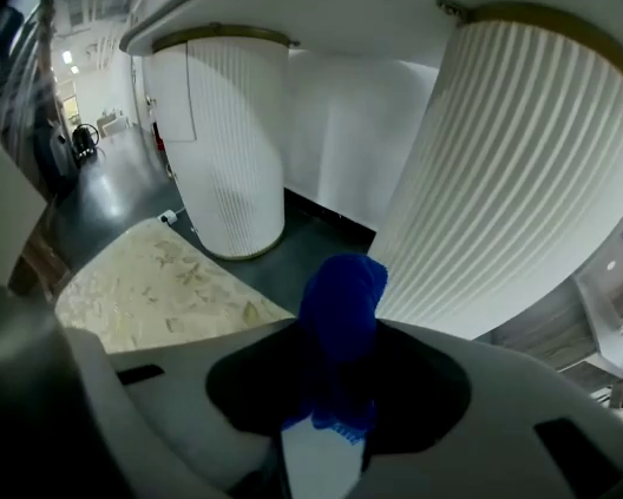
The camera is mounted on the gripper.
farther object (point <428, 177> | point <481, 103>): point <428, 177>
point <497, 287> z distance from camera: 133 mm
point <440, 211> distance from viewpoint: 158 mm
front-most of point <358, 151>, point <281, 237>: point <358, 151>
